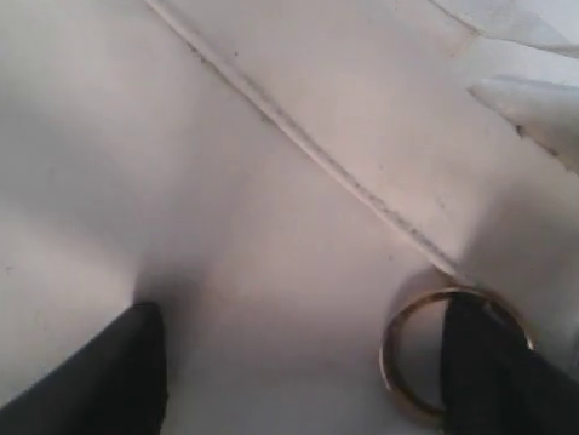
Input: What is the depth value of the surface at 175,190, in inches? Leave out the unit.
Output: 4.7
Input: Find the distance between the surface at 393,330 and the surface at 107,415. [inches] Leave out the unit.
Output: 2.2
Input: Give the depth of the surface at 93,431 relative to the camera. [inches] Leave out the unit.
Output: 3.3
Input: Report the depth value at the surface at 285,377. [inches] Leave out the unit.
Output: 4.7
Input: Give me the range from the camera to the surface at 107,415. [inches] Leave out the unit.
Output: 3.5
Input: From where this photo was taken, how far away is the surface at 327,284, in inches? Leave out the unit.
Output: 4.7
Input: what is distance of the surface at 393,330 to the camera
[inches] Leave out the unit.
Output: 4.7
